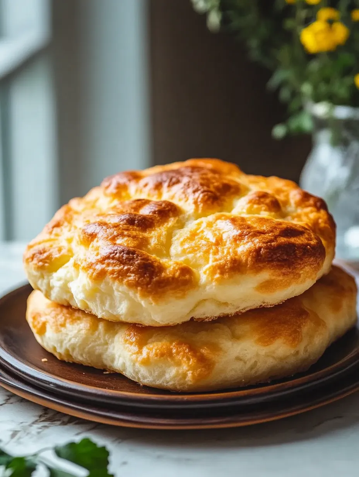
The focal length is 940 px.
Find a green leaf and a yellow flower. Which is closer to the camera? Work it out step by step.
Green leaf: pixel (85, 455), depth ≈ 36.6 cm
Yellow flower: pixel (318, 37), depth ≈ 66.4 cm
Comparison: 36.6 < 66.4
Closer to the camera: green leaf
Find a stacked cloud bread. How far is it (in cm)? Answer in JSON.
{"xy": [190, 278], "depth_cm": 41.4}
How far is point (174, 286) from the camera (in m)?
0.41
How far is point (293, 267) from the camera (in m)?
0.42
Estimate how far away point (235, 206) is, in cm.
47.4
